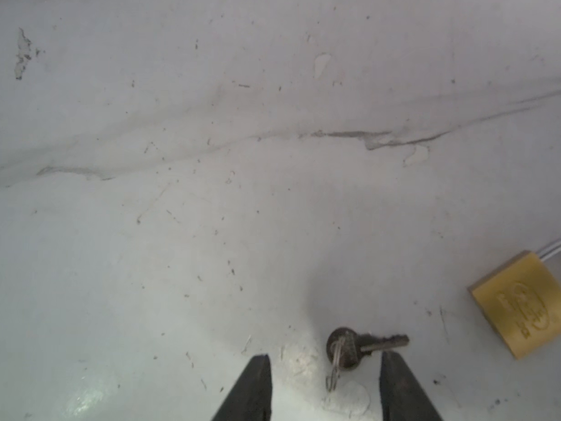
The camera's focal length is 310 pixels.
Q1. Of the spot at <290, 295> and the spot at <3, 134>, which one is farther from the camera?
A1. The spot at <3, 134>

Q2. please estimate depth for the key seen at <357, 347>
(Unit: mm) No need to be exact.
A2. 121 mm

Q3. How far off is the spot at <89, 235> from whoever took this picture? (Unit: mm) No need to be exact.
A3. 171 mm

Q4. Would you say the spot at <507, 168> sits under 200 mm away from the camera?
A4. Yes

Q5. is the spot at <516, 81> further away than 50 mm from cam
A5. Yes

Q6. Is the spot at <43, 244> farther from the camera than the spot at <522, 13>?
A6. Yes

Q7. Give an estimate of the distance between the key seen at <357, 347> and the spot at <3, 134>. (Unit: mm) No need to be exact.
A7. 221 mm

